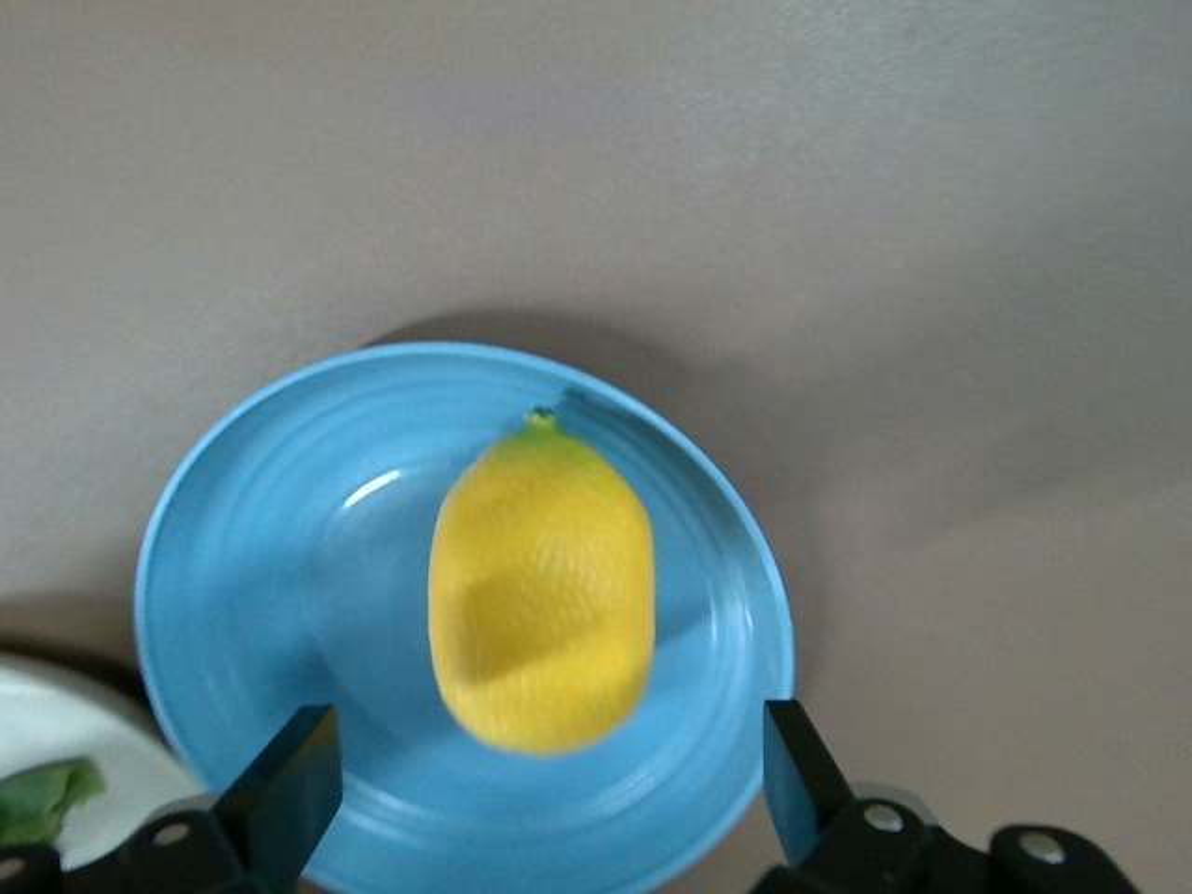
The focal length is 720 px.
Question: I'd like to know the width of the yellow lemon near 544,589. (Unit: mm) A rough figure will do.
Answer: 59

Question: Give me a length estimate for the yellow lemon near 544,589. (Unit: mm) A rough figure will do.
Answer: 91

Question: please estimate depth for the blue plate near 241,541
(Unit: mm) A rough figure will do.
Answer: 228

